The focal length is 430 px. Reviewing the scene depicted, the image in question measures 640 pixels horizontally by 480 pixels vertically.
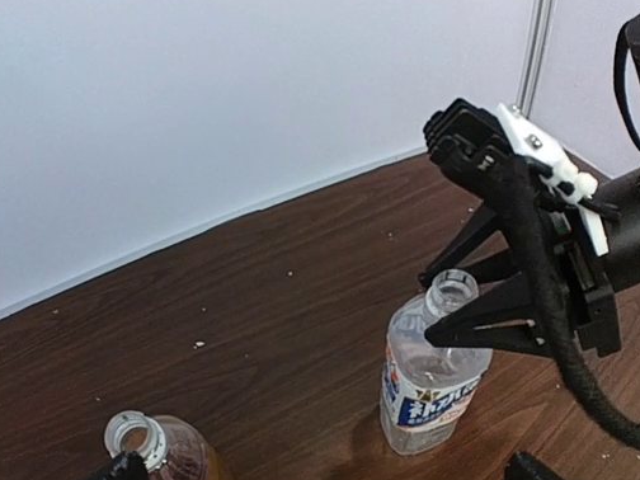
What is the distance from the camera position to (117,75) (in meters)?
0.43

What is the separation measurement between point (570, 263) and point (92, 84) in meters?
0.48

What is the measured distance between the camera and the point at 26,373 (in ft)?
1.32

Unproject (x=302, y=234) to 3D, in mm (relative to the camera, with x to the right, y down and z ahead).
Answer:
(-23, -8, 565)

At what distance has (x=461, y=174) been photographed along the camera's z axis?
0.15 metres

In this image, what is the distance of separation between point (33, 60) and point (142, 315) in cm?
31.9

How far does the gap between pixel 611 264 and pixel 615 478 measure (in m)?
0.28

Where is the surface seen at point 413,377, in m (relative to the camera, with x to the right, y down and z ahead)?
(0.057, 0.084, 0.247)

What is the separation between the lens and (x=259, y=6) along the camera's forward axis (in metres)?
0.47

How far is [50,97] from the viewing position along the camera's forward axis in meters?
0.40

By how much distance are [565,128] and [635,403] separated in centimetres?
61.6

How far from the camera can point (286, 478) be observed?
1.075 feet

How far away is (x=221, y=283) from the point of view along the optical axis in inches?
19.76

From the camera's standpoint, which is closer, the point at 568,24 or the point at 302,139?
the point at 302,139

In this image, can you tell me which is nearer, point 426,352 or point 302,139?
point 426,352

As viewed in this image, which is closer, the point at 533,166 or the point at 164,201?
the point at 533,166

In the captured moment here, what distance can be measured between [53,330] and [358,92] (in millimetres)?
536

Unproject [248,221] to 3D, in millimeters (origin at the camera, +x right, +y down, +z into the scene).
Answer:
(-100, -26, 589)

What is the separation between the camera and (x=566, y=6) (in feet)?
2.16

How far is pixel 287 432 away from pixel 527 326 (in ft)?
0.80

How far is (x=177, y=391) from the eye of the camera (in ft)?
1.29

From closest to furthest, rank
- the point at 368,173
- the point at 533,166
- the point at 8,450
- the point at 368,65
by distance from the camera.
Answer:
the point at 533,166 → the point at 8,450 → the point at 368,65 → the point at 368,173

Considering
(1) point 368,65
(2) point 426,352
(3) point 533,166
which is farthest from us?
(1) point 368,65
